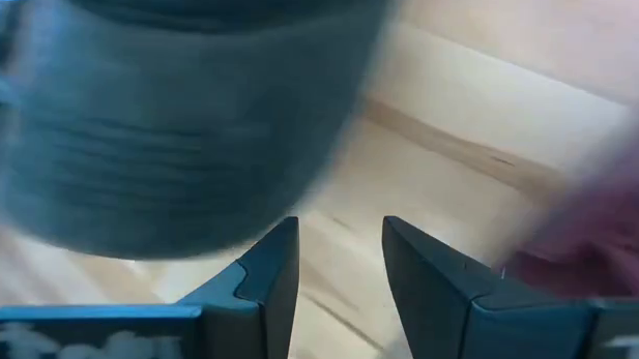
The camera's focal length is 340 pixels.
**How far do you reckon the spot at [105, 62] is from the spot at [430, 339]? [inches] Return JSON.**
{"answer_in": 5.7}

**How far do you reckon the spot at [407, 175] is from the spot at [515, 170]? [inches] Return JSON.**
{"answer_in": 2.1}

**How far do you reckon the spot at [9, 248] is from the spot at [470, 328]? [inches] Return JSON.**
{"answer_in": 20.5}

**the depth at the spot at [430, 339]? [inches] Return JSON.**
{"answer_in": 3.0}

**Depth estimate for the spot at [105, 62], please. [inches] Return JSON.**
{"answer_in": 5.0}

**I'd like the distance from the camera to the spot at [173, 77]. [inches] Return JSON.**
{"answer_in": 5.2}

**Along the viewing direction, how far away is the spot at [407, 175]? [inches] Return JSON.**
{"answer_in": 7.7}

